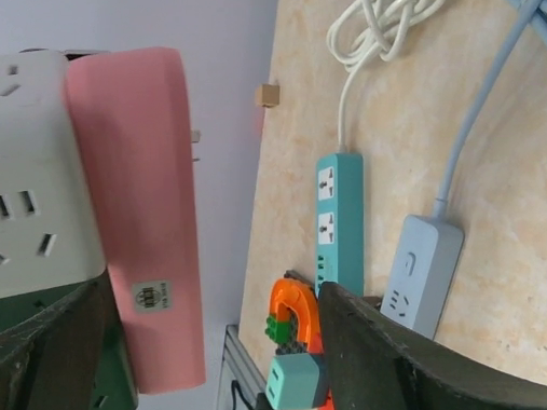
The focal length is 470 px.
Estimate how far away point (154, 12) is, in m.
0.747
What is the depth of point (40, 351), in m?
0.094
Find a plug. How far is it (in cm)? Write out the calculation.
Position in the image: (428, 247)
Endpoints: (392, 267), (450, 283)
Apparent span = sqrt((450 - 392)**2 + (283 - 267)**2) = 60 px
Physical span ~ 4.6 cm
Depth = focal length * physical span / apparent span = 470 * 4.6 / 60 = 36.0 cm
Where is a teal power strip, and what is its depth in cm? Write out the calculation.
Position in the image: (340, 168)
Endpoints: (316, 224), (363, 224)
Apparent span = 363 - 316 = 47 px
Physical span ~ 5.1 cm
Depth = focal length * physical span / apparent span = 470 * 5.1 / 47 = 51.0 cm
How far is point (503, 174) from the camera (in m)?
0.330
